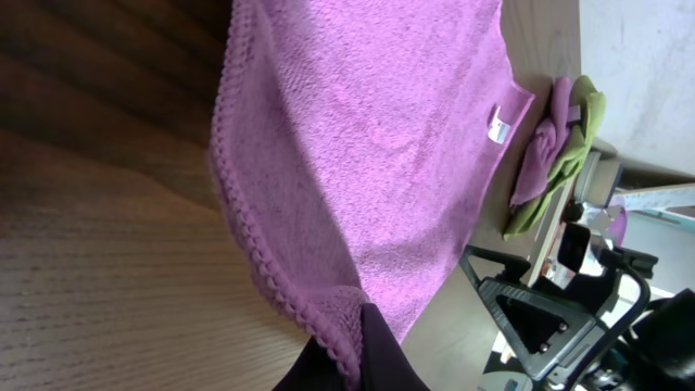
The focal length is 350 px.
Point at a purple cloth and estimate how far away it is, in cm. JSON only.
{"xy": [548, 139], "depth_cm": 49.3}
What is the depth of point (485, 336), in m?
0.756
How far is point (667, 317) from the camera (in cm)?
28.9
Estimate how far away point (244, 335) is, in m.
0.167
